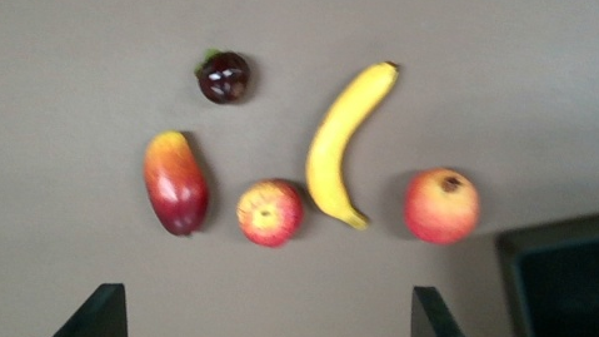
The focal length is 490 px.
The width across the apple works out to 0.072 m.
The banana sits 0.537 m from the camera.
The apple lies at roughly 0.518 m from the camera.
